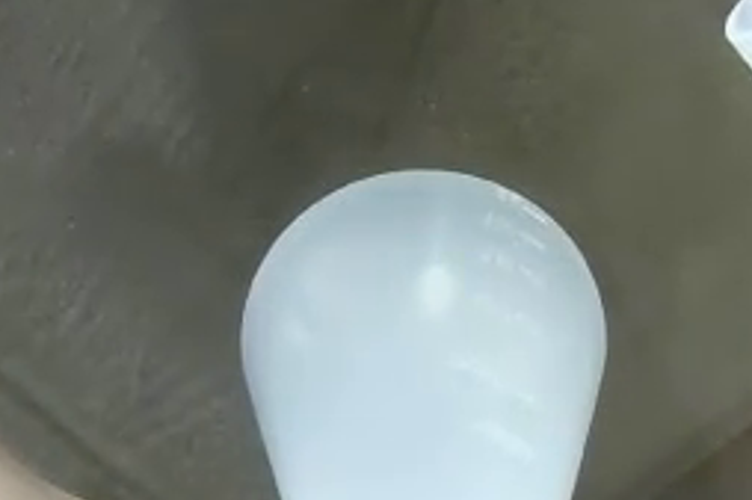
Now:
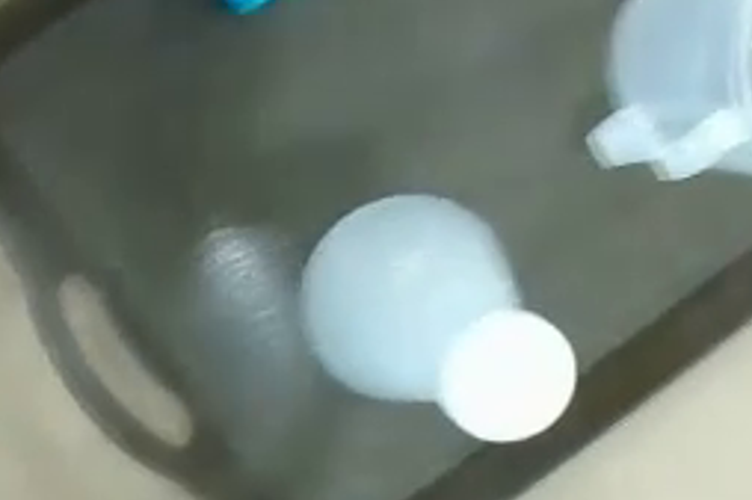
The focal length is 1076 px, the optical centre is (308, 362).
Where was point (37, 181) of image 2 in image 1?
out of view
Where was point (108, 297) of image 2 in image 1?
out of view
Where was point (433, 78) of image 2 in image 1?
out of view
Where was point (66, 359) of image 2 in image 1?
out of view
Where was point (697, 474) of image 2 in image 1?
out of view
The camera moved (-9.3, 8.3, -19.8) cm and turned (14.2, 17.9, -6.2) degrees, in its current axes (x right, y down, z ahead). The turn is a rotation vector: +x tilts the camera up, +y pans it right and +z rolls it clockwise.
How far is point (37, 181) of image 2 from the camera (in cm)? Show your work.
Match in image 1: out of view, so can't triangulate
Depth: about 41.3 cm
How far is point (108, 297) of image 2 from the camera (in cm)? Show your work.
Match in image 1: out of view, so can't triangulate
Depth: about 42.9 cm
